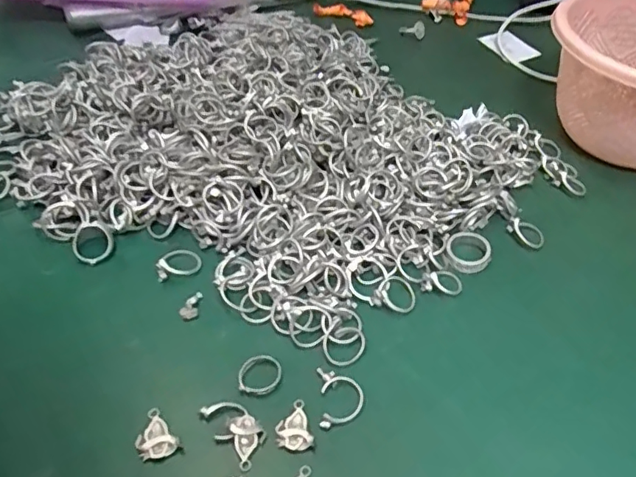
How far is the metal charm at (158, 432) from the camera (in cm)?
24.6
